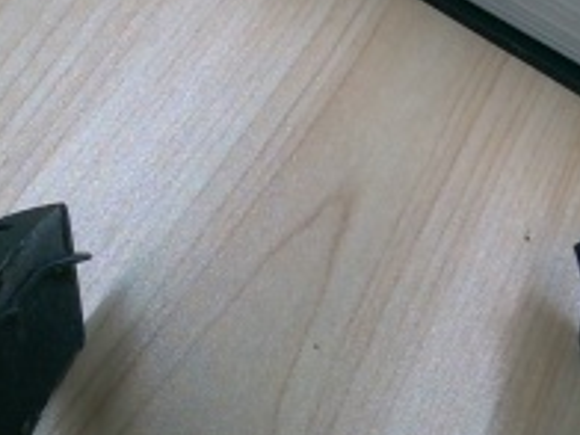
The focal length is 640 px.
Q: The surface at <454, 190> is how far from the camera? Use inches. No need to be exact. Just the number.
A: 4
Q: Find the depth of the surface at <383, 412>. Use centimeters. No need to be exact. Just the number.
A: 9
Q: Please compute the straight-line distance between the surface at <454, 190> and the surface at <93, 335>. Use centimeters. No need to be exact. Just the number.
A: 7
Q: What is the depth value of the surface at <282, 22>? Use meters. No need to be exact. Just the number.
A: 0.13
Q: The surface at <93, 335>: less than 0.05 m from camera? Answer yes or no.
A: No
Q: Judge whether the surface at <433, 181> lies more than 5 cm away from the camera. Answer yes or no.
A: Yes
